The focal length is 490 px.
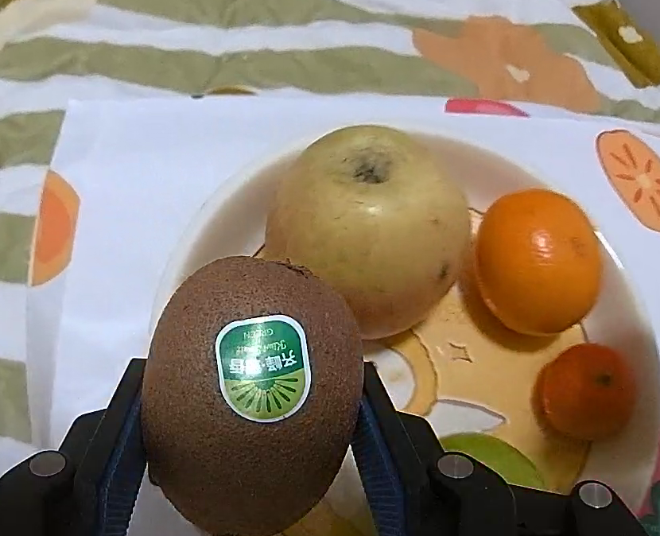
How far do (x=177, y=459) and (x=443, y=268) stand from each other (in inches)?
3.79

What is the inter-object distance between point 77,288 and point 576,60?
72.4 cm

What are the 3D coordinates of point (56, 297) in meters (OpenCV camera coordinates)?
(-0.104, 0.012, 0.168)

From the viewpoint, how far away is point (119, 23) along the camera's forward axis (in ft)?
1.671

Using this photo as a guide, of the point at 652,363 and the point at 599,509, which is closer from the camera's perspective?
the point at 599,509

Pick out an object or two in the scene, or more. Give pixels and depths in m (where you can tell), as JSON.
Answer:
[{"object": "yellow apple", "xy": [368, 227], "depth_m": 0.138}, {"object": "small tangerine", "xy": [587, 390], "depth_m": 0.158}, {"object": "brown kiwi", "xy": [253, 394], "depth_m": 0.086}, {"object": "green fruit", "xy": [491, 461]}, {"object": "cream plate", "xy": [225, 223], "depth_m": 0.169}]

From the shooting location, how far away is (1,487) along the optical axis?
0.060m

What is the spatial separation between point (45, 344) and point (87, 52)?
18.51 inches

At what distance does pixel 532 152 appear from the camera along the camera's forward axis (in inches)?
10.31

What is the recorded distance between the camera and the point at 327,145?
0.152 m

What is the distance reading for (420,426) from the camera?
0.303ft

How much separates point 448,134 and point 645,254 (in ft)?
0.486

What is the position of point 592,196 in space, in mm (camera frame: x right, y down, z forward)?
(155, -40, 256)

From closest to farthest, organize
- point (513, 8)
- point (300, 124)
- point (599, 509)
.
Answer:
point (599, 509) < point (300, 124) < point (513, 8)

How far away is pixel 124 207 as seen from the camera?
0.644 feet

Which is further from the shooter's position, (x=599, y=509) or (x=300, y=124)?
(x=300, y=124)

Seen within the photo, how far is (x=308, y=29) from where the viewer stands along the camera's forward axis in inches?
22.02

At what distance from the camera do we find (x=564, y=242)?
16.5 cm
